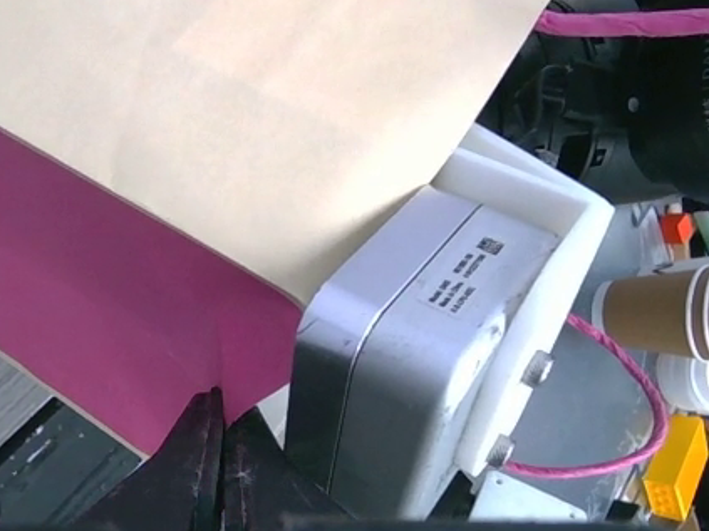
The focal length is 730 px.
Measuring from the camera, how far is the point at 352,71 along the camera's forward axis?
0.405 ft

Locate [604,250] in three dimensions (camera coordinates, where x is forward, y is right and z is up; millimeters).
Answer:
(766, 241, 13)

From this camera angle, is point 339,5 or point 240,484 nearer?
point 240,484

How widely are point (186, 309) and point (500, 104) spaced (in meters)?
0.096

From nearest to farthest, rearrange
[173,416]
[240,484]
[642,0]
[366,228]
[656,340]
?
[240,484] < [366,228] < [173,416] < [642,0] < [656,340]

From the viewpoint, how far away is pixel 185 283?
0.378 feet

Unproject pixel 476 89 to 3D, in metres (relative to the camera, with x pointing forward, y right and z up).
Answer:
(0.125, 0.019, 0.028)

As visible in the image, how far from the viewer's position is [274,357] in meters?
0.115

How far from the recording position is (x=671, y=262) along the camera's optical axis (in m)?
0.881

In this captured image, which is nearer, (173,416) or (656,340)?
(173,416)

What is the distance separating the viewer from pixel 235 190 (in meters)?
0.111

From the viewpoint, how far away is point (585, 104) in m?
0.182

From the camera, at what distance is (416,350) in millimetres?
93

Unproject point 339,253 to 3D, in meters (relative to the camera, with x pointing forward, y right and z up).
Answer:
(0.110, -0.003, 0.002)

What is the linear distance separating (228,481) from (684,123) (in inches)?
4.78

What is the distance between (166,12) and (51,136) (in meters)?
0.030

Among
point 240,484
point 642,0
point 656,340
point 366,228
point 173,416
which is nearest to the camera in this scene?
point 240,484

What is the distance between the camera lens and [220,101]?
0.118 m

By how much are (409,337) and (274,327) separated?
26 mm

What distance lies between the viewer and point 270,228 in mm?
109

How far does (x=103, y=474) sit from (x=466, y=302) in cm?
31.6

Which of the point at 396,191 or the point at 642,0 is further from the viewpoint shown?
the point at 642,0

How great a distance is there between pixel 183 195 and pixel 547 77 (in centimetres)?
10.3
